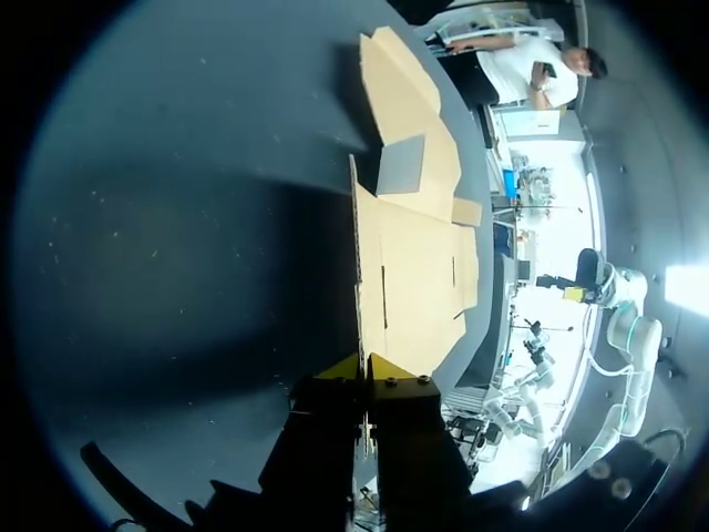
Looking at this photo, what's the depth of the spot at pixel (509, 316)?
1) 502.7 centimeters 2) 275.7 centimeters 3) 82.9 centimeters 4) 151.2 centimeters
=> 4
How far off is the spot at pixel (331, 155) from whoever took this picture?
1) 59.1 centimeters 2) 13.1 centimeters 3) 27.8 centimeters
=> 2
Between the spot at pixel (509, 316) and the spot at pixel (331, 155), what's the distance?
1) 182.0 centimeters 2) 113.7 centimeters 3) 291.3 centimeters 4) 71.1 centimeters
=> 1
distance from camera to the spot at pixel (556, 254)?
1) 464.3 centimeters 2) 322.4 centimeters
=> 2
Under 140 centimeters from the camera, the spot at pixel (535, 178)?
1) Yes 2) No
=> 2
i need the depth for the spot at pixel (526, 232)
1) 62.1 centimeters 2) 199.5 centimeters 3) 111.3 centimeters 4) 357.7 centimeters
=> 4
